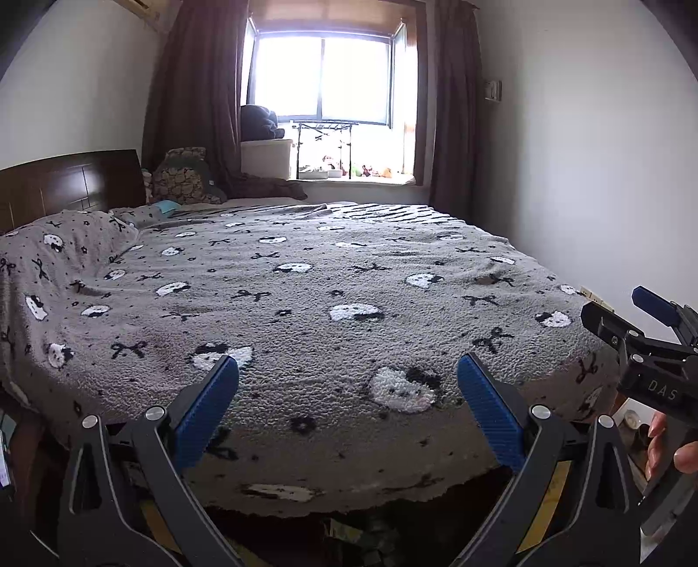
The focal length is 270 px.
the blanket @ [332, 305] distance from viewpoint: 50 centimetres
the spot at [326, 175] distance from viewpoint: 196 centimetres
the spot at [317, 104] distance from viewpoint: 218 centimetres
